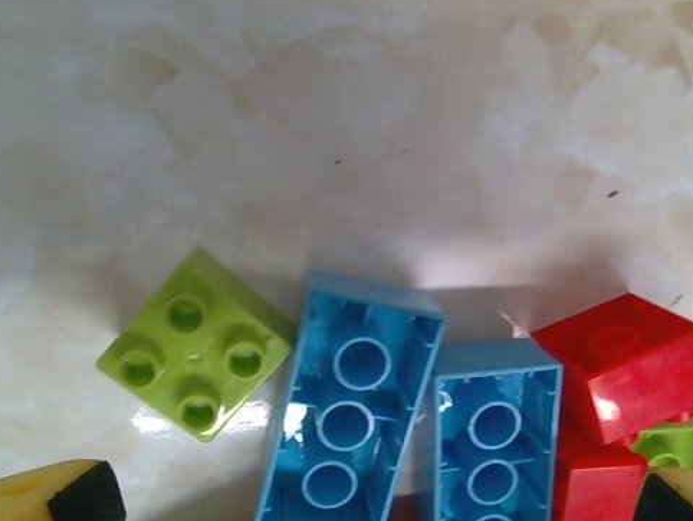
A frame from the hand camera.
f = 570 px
The depth of the red brick at (629, 364) is 12.5 cm.
Point (624, 269) appears at a camera distance of 15.4 cm.
The distance between the lens and the green square brick at (194, 344) is 12.6 cm.
From where the picture was taken, point (143, 58) is about 13.2 cm away.
The direct distance between the red brick at (629, 364) and point (154, 19) works out to 13.3 cm.
